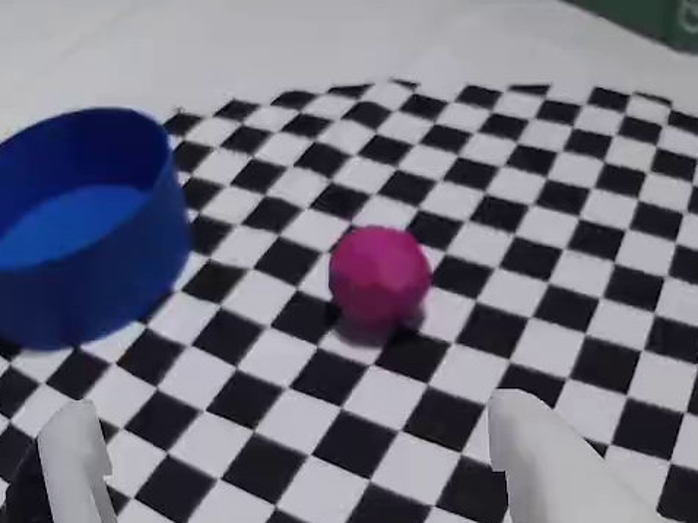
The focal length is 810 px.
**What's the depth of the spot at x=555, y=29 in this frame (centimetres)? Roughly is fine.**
43 cm or so.

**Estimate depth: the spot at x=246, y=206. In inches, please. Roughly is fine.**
13 in, roughly.

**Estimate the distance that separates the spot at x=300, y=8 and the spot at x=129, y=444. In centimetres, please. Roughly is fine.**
Estimated: 32 cm.

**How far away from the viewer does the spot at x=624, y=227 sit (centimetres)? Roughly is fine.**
I'd estimate 30 cm.

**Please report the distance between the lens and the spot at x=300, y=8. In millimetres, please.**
About 471 mm.

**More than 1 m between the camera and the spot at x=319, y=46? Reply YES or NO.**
NO

